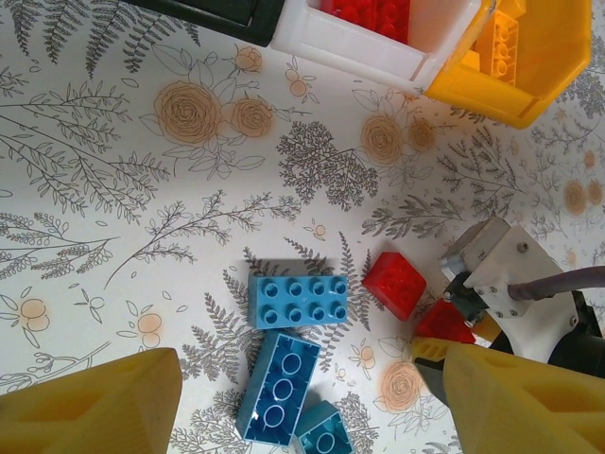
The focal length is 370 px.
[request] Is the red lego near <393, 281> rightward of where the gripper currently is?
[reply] yes
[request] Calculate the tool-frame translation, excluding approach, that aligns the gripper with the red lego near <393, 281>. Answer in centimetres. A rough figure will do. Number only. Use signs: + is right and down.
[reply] (6, 8)
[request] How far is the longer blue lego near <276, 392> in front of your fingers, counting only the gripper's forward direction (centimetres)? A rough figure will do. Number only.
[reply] 9
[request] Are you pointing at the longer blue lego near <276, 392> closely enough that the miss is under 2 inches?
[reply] no
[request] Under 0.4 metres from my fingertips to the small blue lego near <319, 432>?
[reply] yes
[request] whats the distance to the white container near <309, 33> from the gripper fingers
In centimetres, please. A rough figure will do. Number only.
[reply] 20
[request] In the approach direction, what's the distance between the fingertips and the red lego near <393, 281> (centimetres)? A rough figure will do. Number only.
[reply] 15
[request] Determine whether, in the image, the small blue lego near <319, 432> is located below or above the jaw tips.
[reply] below
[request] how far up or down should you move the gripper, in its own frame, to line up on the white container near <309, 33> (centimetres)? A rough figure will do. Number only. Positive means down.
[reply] -8
